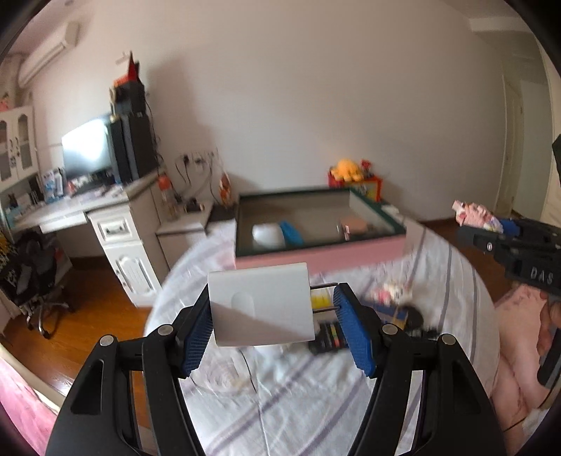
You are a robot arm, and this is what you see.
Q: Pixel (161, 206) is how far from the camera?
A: Roughly 111.7 centimetres
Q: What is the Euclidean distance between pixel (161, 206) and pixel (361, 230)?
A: Roughly 112.9 centimetres
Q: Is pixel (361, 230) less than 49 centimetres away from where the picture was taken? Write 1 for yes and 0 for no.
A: 1
